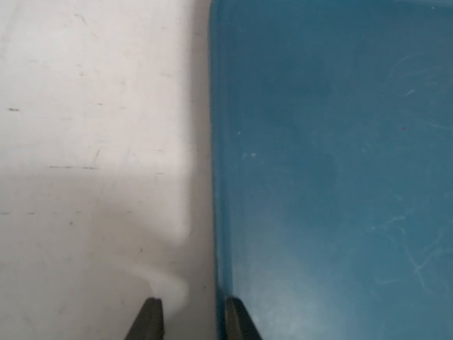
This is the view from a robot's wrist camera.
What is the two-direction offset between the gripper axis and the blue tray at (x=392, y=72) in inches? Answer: Right: 3.6 inches, then up: 2.7 inches
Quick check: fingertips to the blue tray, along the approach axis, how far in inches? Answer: About 2.5 inches
